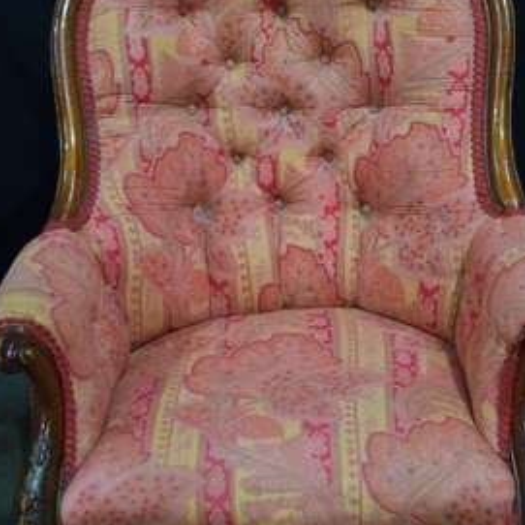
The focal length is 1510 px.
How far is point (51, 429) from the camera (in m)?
1.753
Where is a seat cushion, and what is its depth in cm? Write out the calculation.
Location: (291, 448)
Opposite edges: (82, 463), (489, 444)
Size in the image = sqrt((489 - 82)**2 + (463 - 444)**2) = 407 px
True size ~ 47.5 cm
Distance from the camera = focal length * true size / size in the image = 1510 * 47.5 / 407 = 176.2 cm
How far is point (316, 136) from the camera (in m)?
2.048
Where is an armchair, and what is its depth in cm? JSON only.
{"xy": [287, 270], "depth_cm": 206.1}
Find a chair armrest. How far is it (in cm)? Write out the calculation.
Location: (64, 330)
Opposite edges: (41, 235), (93, 444)
Size in the image = sqrt((93 - 41)**2 + (444 - 235)**2) = 215 px
True size ~ 25.8 cm
Distance from the camera = focal length * true size / size in the image = 1510 * 25.8 / 215 = 181.2 cm
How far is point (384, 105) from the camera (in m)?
2.030
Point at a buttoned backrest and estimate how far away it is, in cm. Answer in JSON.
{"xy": [283, 117], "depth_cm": 205.4}
